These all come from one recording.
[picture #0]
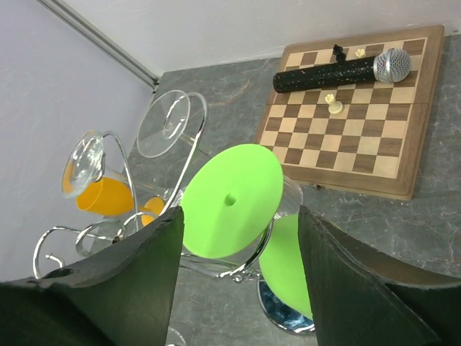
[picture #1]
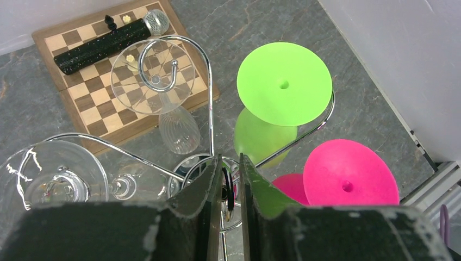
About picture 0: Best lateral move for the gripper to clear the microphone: left.
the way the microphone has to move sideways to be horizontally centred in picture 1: right.
